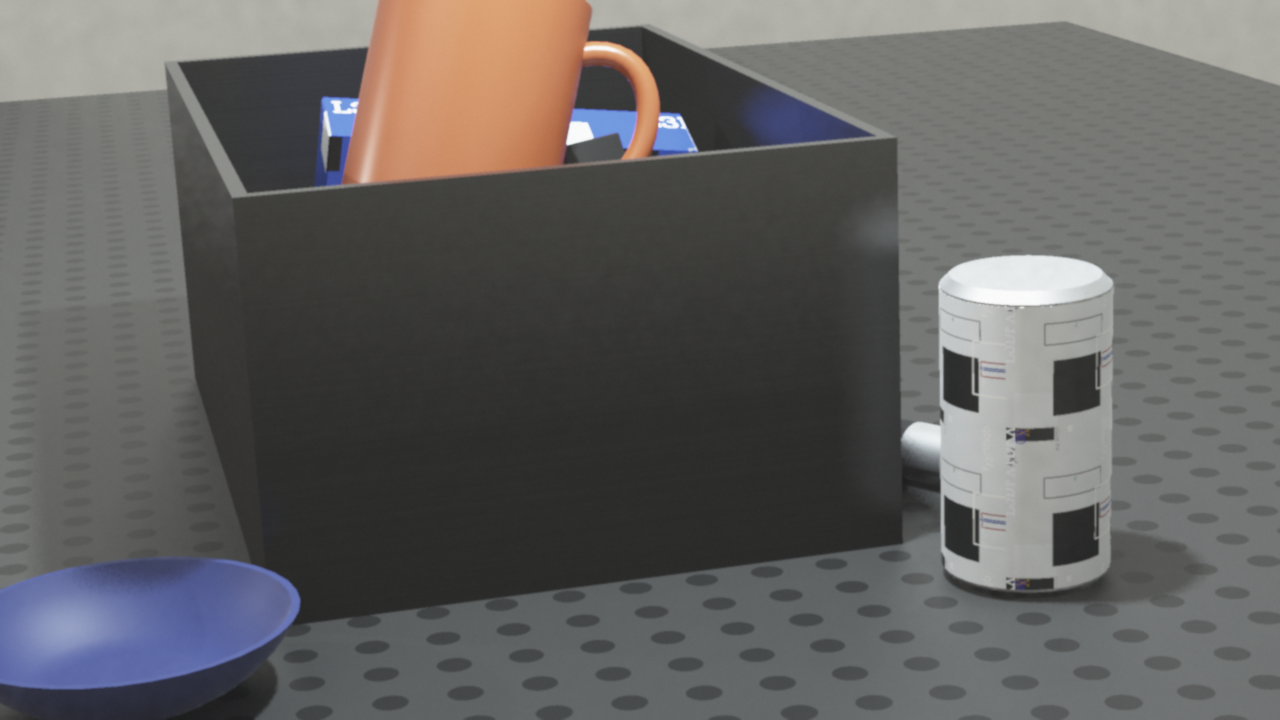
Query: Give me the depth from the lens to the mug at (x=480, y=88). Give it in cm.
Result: 95.2
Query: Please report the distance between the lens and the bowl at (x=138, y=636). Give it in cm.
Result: 90.0
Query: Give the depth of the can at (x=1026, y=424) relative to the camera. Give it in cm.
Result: 89.4
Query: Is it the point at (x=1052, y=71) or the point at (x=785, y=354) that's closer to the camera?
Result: point at (x=785, y=354)
